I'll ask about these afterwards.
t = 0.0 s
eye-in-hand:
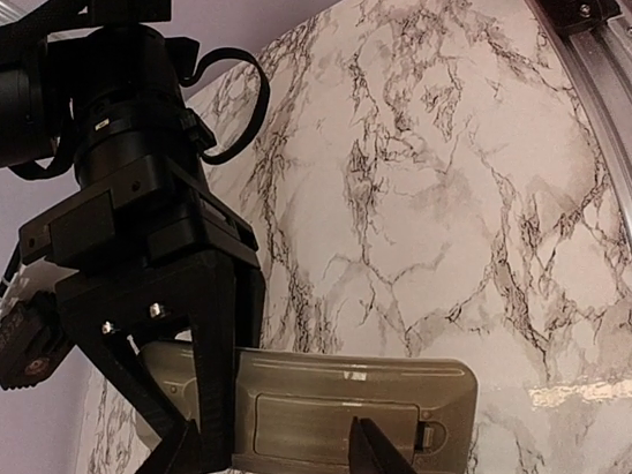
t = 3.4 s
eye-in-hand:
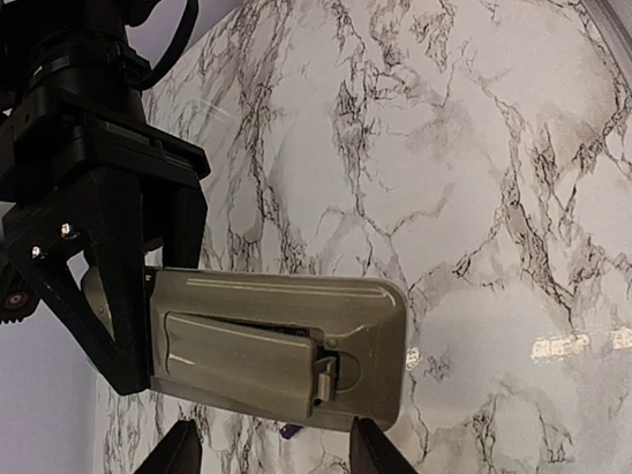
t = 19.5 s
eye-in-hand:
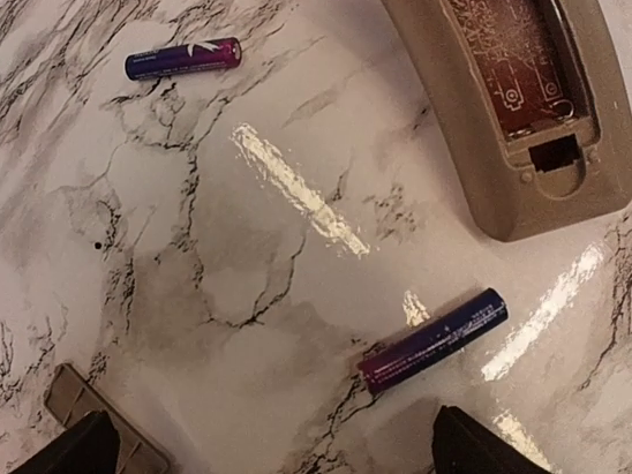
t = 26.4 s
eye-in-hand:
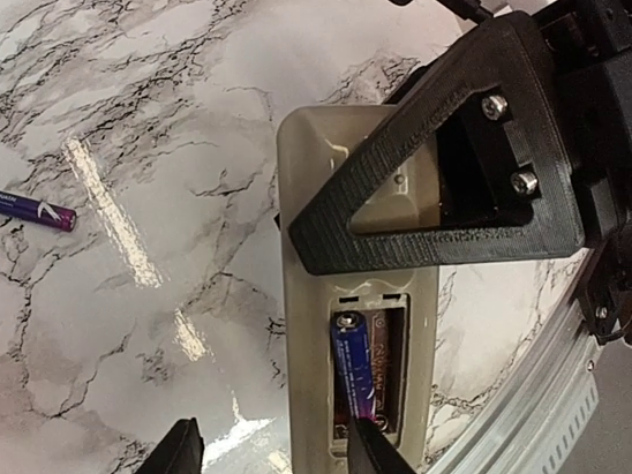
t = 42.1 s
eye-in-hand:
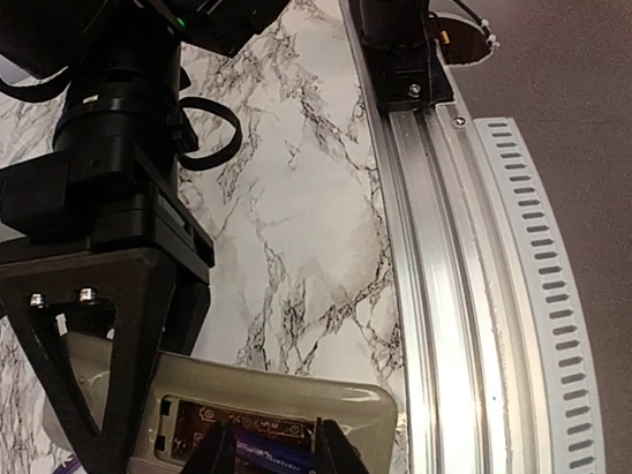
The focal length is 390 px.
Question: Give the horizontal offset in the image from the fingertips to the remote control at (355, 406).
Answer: 26 mm right.

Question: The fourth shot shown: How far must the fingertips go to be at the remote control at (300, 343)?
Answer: Around 30 mm.

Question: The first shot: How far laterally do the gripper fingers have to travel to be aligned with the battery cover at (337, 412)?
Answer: 21 mm right.

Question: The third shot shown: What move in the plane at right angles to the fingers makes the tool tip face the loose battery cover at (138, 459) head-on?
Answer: 46 mm left; 31 mm down.

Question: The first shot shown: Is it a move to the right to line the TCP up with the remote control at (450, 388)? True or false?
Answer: True.

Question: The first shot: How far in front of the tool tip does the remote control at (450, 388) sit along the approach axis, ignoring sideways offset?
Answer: Around 19 mm.

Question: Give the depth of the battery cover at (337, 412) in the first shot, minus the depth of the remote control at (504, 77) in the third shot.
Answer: 44 mm.

